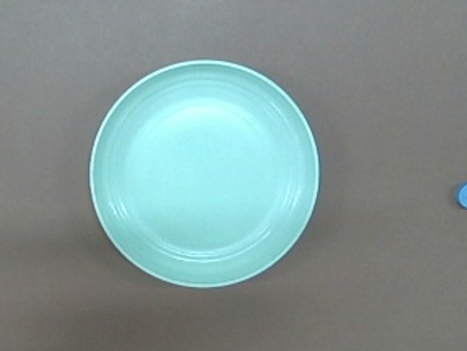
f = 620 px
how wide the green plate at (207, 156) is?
Approximately 19.6 centimetres.

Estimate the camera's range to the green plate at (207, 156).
Maybe 55.3 centimetres.

